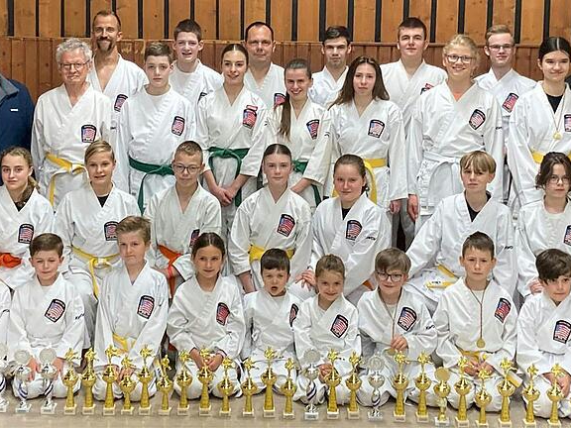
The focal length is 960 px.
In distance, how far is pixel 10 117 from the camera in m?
5.79

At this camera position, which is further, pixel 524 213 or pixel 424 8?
pixel 424 8

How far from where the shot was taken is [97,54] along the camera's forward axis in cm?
622

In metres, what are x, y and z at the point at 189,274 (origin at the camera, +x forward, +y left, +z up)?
(5.35, 0.53, -0.34)

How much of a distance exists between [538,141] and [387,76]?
111 cm

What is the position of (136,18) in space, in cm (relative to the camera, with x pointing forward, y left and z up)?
(697, 108, 142)

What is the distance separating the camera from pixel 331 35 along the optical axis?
20.0 feet

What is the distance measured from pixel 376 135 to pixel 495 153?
28.9 inches

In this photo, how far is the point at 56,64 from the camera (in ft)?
22.7

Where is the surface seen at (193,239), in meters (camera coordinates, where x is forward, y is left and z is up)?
(5.47, 0.52, -0.14)

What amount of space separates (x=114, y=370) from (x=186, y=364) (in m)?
0.40

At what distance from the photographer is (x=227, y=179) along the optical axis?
592 centimetres

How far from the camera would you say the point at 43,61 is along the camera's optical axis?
22.7 ft

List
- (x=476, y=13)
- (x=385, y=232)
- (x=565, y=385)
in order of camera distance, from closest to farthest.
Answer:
1. (x=565, y=385)
2. (x=385, y=232)
3. (x=476, y=13)

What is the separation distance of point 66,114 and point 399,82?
211cm

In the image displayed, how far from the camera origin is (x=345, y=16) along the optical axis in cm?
692

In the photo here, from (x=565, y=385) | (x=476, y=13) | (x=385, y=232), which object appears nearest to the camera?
(x=565, y=385)

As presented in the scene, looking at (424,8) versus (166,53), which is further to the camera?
(424,8)

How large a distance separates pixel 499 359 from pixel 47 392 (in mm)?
2233

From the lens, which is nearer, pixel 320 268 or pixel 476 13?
pixel 320 268

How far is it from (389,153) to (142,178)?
152cm

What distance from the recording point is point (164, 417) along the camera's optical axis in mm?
4520

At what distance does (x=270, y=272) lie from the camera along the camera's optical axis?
4.98 meters
